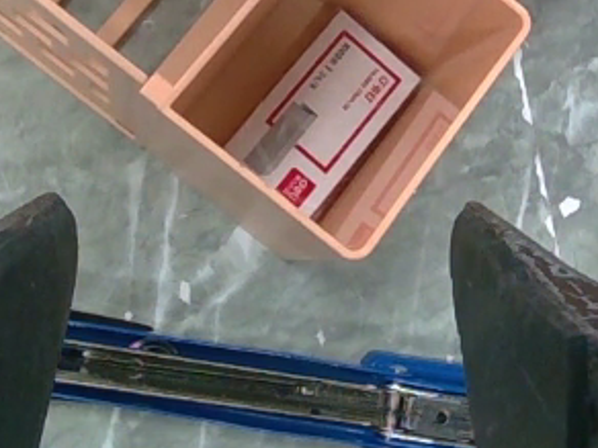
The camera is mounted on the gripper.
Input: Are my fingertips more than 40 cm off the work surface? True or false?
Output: False
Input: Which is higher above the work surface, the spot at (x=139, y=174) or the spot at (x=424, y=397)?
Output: The spot at (x=424, y=397)
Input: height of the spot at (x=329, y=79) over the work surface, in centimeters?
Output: 1.7 cm
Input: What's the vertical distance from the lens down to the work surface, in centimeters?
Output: 30.4 cm
